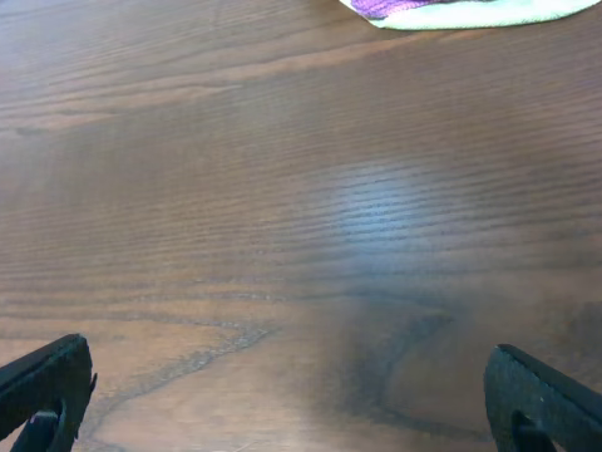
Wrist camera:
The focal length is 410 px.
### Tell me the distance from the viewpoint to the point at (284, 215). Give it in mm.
229

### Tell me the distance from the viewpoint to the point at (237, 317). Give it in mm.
206

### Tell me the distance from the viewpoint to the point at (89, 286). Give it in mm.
238

